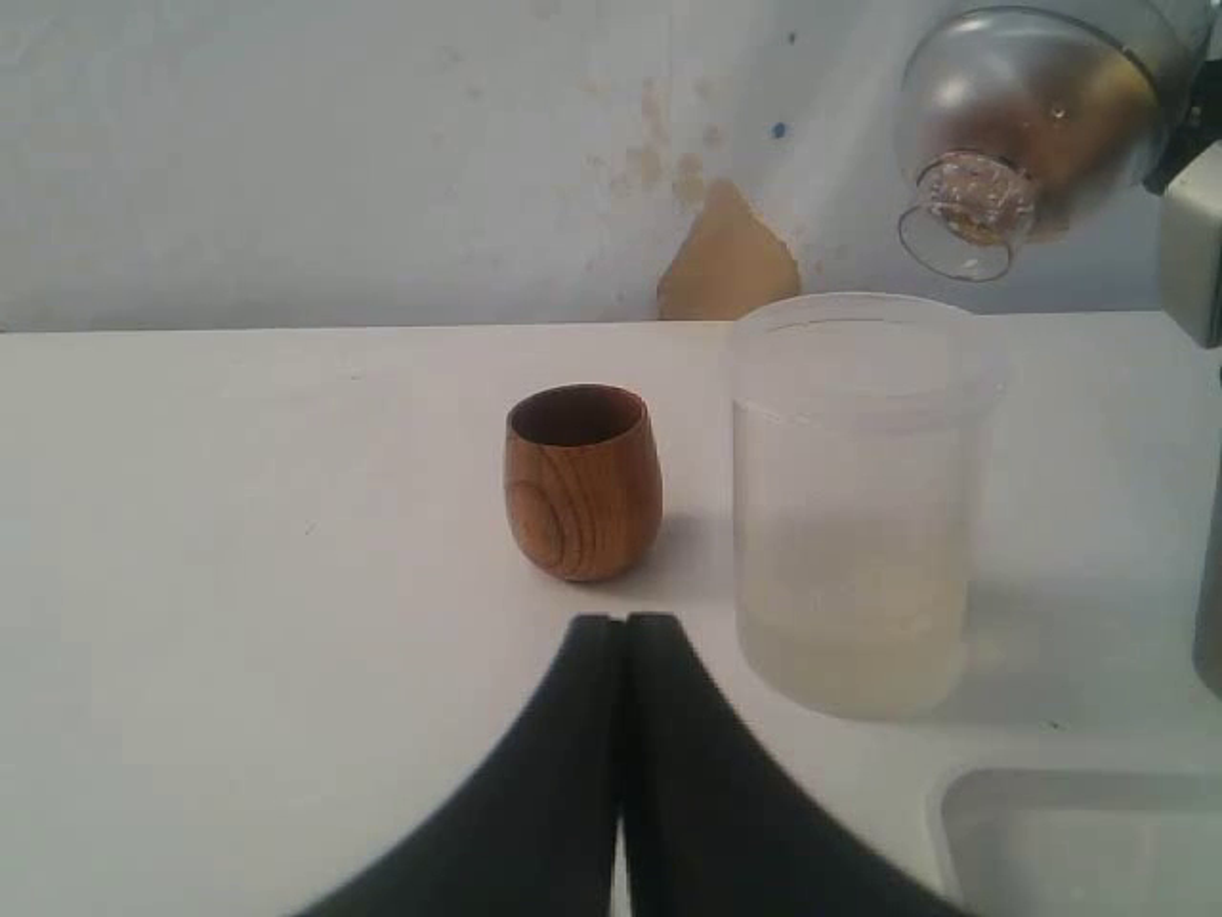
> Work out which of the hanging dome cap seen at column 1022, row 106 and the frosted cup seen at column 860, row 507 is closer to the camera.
The hanging dome cap
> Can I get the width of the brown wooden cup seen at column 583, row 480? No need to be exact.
7 centimeters
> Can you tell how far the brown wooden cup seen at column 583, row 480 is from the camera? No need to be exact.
40 centimeters
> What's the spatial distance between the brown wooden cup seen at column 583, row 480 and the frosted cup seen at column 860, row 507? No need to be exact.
13 centimeters
